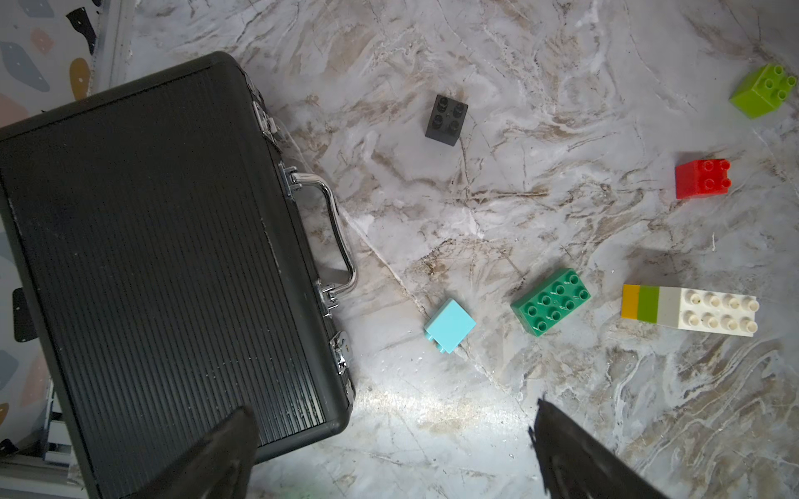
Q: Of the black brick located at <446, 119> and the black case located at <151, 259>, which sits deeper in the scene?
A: The black brick
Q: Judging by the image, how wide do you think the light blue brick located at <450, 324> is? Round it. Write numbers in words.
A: Four centimetres
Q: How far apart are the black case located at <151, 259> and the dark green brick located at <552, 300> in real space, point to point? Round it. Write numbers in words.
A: Thirty-four centimetres
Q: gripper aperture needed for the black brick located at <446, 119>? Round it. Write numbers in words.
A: Three centimetres
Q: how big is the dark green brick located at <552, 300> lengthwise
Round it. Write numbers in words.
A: Seven centimetres
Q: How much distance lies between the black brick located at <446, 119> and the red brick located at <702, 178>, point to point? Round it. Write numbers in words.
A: Twenty-five centimetres
